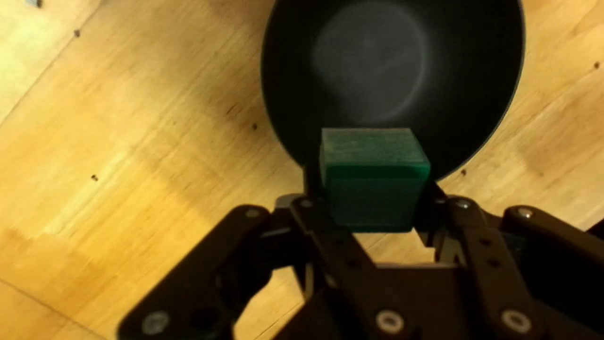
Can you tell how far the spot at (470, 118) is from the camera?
29 cm.
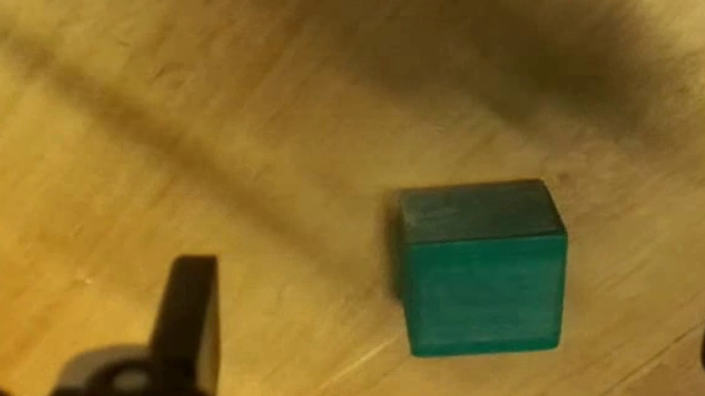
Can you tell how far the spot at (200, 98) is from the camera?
25 cm.
